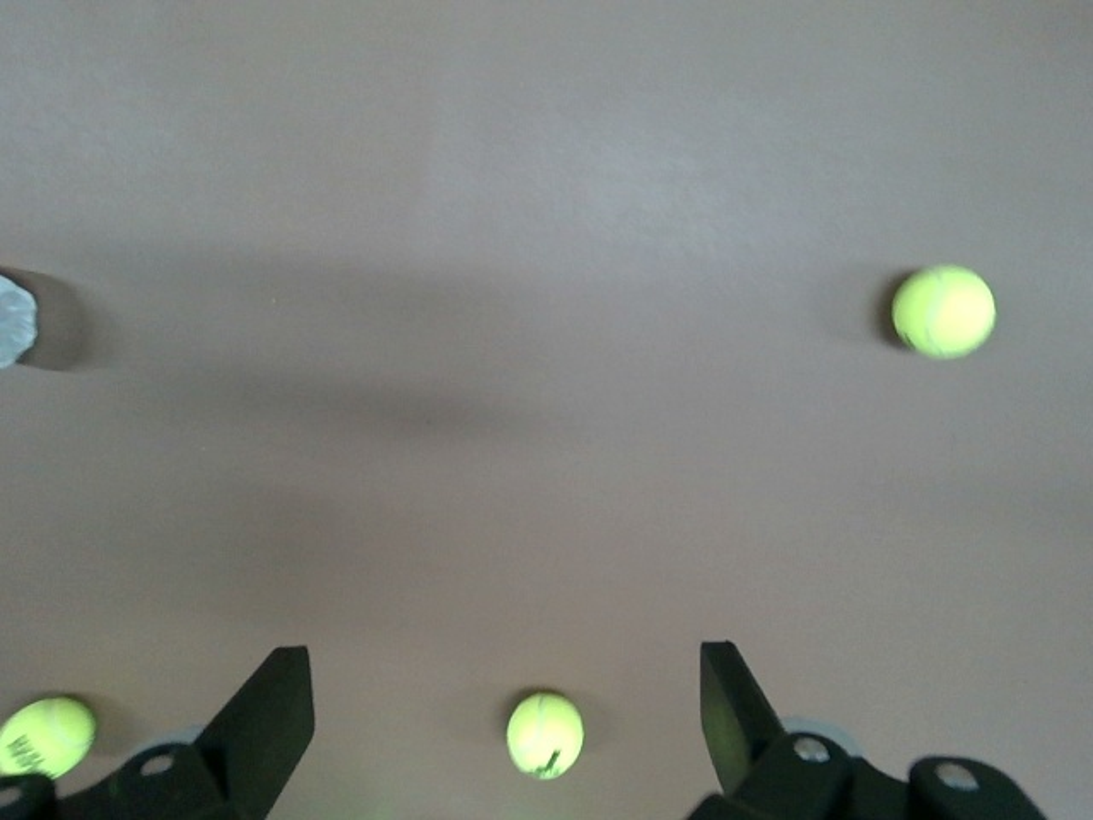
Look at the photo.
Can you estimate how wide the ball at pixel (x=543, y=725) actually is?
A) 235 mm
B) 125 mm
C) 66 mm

C

